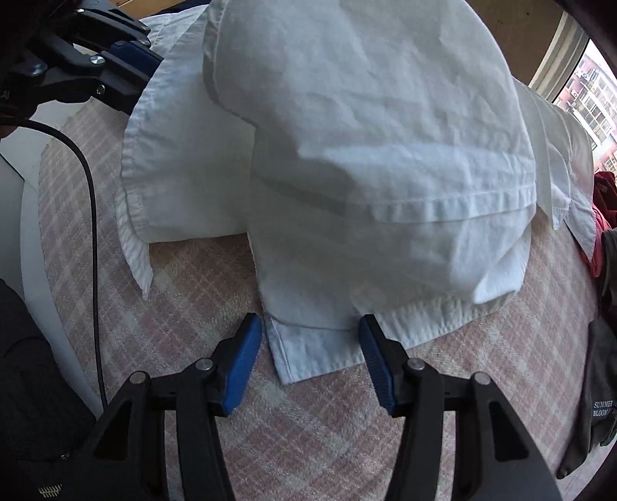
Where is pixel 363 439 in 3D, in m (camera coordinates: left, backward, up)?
(-0.029, -0.099, -0.099)

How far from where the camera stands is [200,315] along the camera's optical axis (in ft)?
0.399

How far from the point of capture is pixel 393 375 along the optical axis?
0.069 metres

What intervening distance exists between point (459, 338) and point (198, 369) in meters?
0.144

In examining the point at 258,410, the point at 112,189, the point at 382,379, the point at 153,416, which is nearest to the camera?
the point at 153,416

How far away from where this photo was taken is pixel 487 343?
0.121 metres

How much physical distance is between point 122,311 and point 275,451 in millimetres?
129

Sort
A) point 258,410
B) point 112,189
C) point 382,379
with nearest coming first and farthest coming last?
point 382,379 < point 258,410 < point 112,189

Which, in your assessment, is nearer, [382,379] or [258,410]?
[382,379]

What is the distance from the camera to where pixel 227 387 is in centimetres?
6.3

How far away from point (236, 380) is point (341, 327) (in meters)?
0.063

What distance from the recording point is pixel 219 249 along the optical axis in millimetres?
137

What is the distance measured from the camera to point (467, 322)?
0.124 meters

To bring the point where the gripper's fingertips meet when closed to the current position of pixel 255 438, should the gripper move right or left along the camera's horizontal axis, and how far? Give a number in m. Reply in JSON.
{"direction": "left", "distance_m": 0.031}

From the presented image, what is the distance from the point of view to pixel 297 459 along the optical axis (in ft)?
0.308

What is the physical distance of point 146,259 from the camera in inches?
4.83

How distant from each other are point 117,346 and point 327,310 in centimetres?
13.9

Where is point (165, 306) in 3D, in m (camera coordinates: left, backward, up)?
(0.088, -0.122, -0.030)

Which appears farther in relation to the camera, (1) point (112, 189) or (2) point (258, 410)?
(1) point (112, 189)

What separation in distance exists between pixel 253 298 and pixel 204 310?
30 millimetres

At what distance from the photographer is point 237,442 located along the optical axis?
3.77 inches

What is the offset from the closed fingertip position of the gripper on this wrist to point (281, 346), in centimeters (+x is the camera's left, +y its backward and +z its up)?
(1.6, 1.4, -0.9)

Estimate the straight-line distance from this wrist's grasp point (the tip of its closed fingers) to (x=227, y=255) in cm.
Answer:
6.3

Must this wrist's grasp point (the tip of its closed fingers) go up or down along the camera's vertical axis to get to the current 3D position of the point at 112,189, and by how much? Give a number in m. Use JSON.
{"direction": "up", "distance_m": 0.099}

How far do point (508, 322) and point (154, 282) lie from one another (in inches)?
9.83

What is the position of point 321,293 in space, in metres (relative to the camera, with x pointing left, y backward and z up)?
(-0.006, -0.117, -0.018)

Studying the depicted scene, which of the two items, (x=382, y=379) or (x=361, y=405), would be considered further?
(x=361, y=405)
